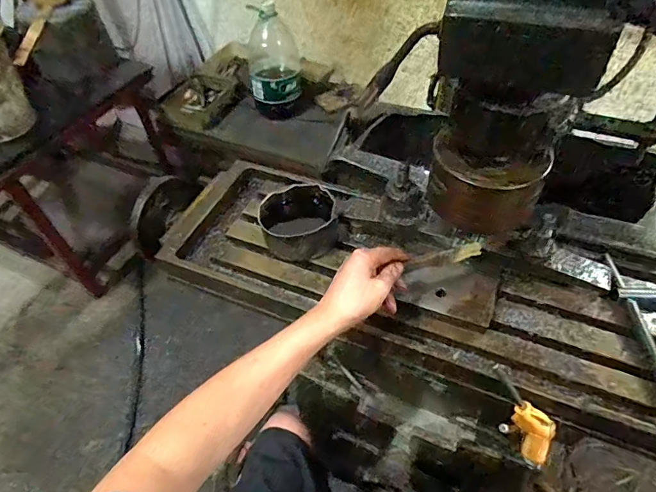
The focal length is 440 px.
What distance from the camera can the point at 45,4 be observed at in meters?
1.233

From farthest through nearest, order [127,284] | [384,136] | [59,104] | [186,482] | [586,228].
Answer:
[127,284]
[59,104]
[384,136]
[586,228]
[186,482]

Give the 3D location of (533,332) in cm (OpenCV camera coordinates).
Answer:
(25.3, 10.7, 53.7)

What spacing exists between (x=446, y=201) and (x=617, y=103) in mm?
1342

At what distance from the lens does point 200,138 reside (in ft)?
5.174

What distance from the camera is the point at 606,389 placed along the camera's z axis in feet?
1.637

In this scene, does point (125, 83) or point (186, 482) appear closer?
point (186, 482)

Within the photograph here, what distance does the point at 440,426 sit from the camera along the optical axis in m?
0.632

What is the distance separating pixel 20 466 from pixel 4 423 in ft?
0.586

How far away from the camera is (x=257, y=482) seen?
63.3 centimetres

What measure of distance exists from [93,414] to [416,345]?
1.235 meters

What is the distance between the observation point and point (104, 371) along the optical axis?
144.8 centimetres

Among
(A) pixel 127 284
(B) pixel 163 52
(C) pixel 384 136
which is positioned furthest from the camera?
(B) pixel 163 52

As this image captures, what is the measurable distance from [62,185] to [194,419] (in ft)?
7.457

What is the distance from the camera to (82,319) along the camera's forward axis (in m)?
1.600

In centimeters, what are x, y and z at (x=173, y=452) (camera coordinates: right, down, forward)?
(-12.5, 16.7, 35.2)

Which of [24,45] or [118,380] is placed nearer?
[24,45]

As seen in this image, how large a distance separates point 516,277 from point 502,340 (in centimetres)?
9.8

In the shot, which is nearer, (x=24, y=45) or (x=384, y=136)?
(x=384, y=136)

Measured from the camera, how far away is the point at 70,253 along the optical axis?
5.496 ft

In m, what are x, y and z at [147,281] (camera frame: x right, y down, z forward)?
(-0.693, 0.136, 1.670)

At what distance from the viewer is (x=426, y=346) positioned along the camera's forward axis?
0.539m

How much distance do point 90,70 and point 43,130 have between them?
9.54 inches
